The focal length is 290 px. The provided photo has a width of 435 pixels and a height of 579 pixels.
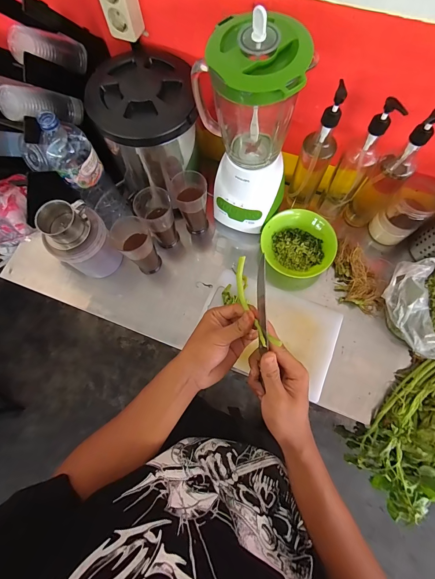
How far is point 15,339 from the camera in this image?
1518 mm

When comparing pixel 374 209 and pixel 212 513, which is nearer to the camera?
pixel 212 513

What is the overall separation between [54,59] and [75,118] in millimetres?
102

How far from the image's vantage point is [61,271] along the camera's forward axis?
74.9 centimetres

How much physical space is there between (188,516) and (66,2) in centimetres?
88.0

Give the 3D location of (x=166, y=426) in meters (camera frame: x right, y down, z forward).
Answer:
(-0.069, 0.186, 0.406)

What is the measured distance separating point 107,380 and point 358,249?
127.8cm

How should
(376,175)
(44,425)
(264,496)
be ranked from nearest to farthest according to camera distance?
(264,496)
(376,175)
(44,425)

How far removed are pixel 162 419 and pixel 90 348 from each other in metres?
1.200

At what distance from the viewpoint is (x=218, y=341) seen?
38.8cm

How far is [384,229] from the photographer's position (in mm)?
681

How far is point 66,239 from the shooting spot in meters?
0.596

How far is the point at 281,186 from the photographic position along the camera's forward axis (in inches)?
25.14

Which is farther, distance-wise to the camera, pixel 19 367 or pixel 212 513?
pixel 19 367

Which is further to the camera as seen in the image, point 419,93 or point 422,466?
point 422,466

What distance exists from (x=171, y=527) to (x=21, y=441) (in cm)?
147.0

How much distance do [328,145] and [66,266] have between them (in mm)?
668

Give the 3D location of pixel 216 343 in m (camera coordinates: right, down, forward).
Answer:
(-0.001, 0.070, 0.388)

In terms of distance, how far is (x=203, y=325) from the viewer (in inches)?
16.40

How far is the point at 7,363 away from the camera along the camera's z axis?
1.488 meters

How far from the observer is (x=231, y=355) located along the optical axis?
0.430m

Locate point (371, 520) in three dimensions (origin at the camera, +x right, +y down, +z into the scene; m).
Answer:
(0.631, 0.942, 1.226)

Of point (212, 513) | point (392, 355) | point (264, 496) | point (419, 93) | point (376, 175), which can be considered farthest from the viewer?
point (392, 355)
